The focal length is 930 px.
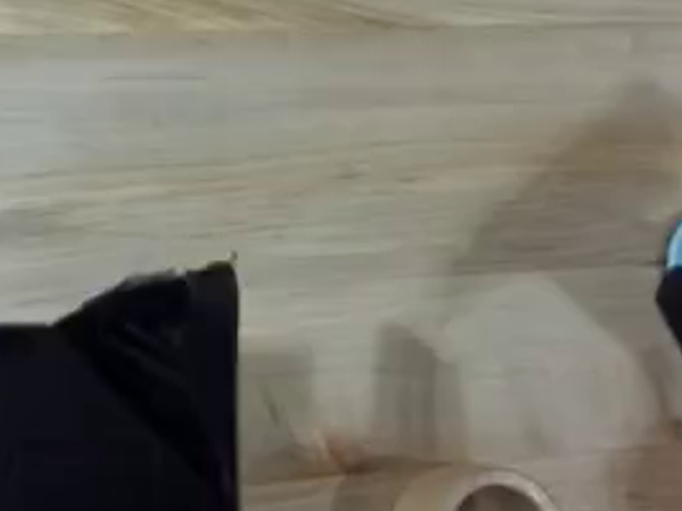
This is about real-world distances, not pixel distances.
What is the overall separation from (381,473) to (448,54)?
0.222 meters

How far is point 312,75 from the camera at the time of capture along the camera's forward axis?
48.5 cm

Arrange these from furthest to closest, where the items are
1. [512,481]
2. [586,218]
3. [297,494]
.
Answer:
[586,218] → [297,494] → [512,481]

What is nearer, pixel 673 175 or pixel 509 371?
pixel 509 371

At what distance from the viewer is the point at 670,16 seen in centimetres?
54.5

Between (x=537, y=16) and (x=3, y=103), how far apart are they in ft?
0.957

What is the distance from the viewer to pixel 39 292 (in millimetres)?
428

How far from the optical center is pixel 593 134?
517 mm

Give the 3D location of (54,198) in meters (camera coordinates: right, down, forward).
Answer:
(-0.139, -0.028, 0.440)

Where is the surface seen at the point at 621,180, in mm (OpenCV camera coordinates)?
(149, -41, 515)

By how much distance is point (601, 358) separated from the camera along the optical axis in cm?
49.0

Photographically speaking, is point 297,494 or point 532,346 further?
point 532,346

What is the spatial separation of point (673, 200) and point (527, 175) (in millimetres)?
82

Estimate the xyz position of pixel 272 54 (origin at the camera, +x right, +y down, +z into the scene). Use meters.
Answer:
(-0.036, -0.105, 0.482)

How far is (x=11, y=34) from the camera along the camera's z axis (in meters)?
0.451

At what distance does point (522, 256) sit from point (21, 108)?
10.42 inches

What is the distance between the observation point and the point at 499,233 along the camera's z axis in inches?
19.33

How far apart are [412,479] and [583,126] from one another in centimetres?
21.0

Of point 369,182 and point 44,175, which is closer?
point 44,175

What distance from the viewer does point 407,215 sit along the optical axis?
1.580ft

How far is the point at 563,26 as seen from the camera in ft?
1.729

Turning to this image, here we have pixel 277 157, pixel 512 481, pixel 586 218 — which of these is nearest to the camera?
pixel 512 481

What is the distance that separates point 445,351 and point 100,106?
0.692ft
